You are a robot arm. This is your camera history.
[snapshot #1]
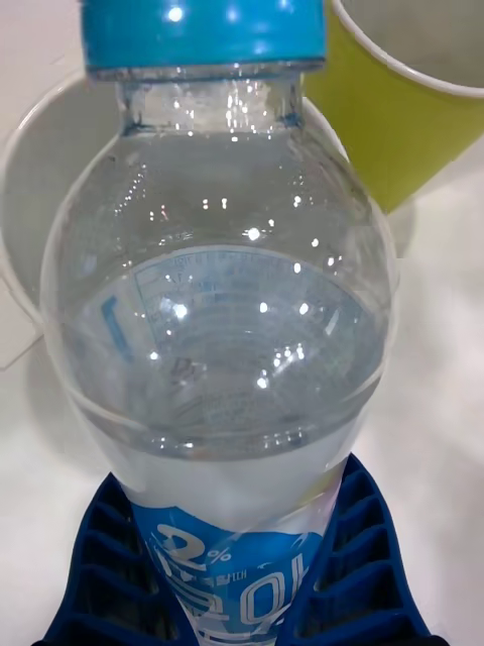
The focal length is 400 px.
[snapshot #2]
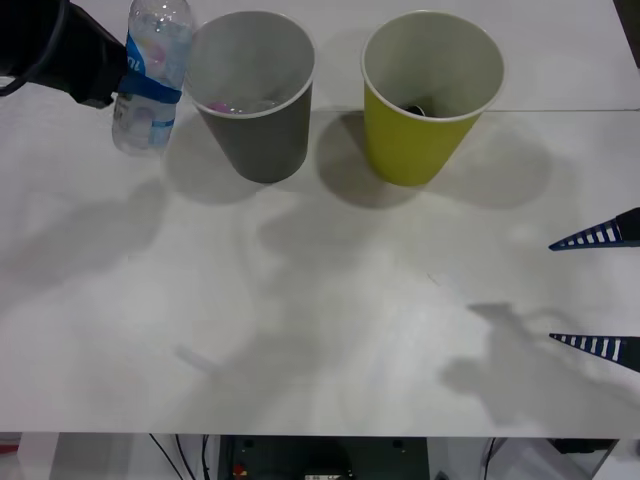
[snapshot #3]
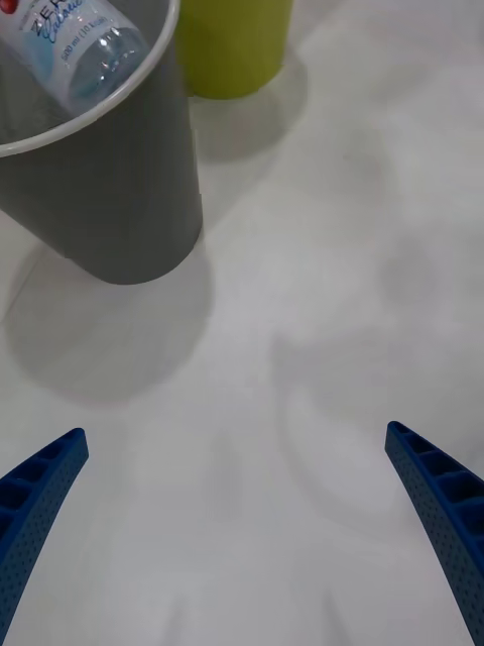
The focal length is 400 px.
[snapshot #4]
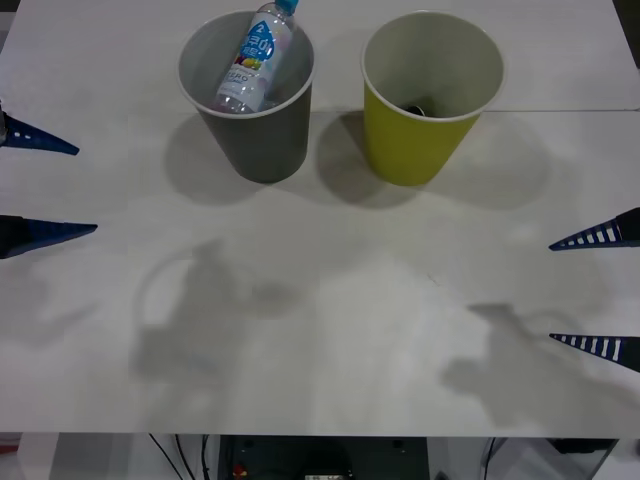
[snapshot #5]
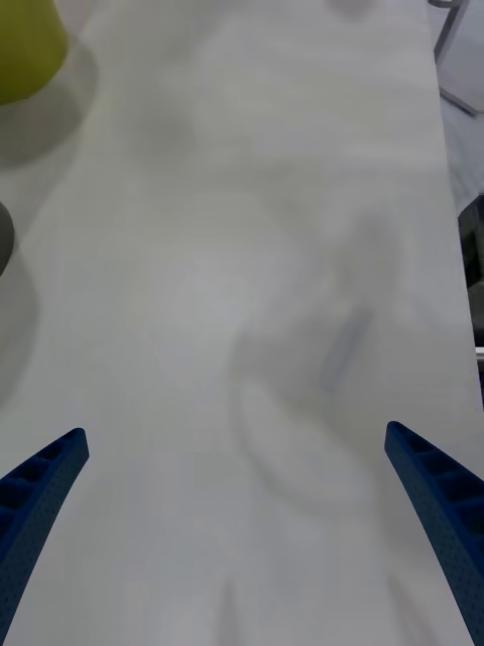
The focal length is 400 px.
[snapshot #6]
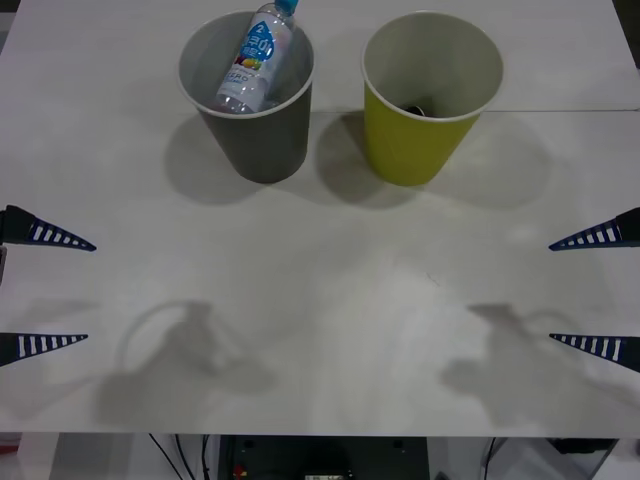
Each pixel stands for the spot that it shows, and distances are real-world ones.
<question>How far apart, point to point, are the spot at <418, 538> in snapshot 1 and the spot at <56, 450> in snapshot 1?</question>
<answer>15.1 in</answer>
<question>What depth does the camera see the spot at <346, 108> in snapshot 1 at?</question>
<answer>12.9 in</answer>
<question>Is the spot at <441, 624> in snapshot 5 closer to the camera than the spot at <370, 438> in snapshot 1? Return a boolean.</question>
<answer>true</answer>
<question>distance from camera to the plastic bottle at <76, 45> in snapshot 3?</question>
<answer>8.9 in</answer>
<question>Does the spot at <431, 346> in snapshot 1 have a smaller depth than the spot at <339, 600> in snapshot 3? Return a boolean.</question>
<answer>false</answer>
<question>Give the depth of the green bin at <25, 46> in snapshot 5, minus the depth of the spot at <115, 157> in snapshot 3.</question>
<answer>7.2 in</answer>
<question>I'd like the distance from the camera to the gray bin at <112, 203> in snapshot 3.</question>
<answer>10.9 in</answer>
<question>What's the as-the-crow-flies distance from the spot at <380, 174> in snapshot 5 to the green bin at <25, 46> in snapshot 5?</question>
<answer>15.8 in</answer>
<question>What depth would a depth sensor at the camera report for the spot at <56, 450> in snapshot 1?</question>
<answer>15.8 in</answer>
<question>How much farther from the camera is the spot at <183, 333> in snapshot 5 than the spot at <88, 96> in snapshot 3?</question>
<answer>4.8 in</answer>
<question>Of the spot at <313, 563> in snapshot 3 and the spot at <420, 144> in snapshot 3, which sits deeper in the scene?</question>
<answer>the spot at <420, 144> in snapshot 3</answer>
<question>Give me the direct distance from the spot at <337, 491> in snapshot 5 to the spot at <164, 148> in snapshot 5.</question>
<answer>14.6 in</answer>
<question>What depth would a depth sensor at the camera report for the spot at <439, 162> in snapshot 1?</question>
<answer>14.5 in</answer>
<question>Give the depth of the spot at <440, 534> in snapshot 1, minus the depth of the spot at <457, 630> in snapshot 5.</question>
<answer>5.3 in</answer>
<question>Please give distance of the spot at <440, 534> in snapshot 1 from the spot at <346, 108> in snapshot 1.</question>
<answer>16.8 in</answer>
